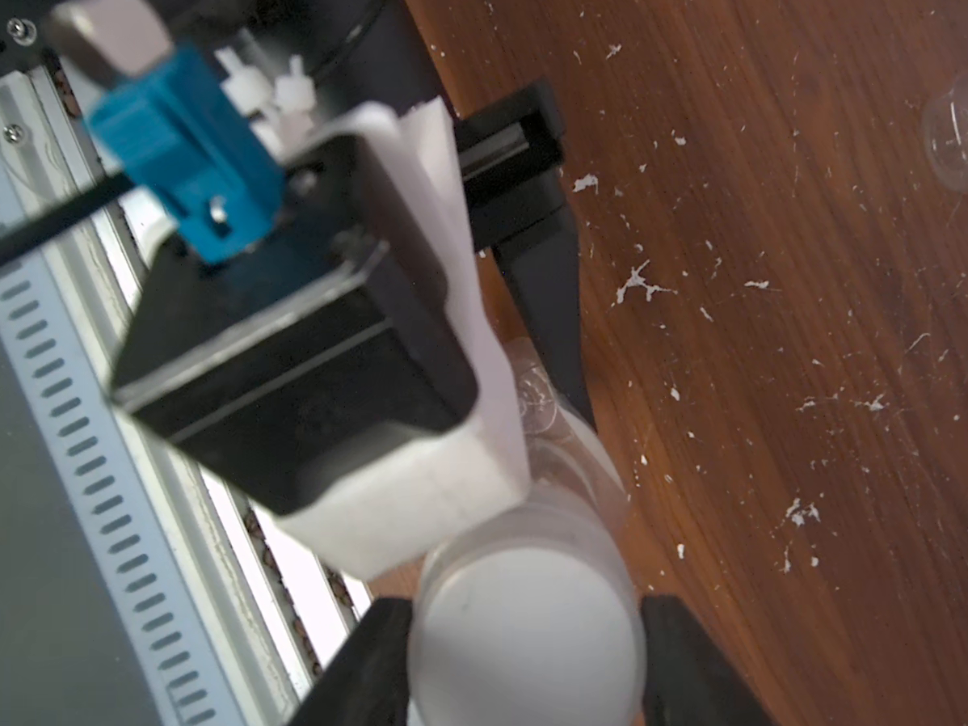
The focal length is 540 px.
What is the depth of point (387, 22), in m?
0.138
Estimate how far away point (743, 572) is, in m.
0.301
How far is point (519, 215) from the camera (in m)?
0.142
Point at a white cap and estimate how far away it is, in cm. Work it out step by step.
Pixel: (527, 662)
Edges: (425, 721), (629, 582)
Size in the image = sqrt((629 - 425)**2 + (721 - 582)**2) = 247 px
Actual size ~ 3.8 cm
Depth = focal length * actual size / size in the image = 540 * 3.8 / 247 = 8.3 cm
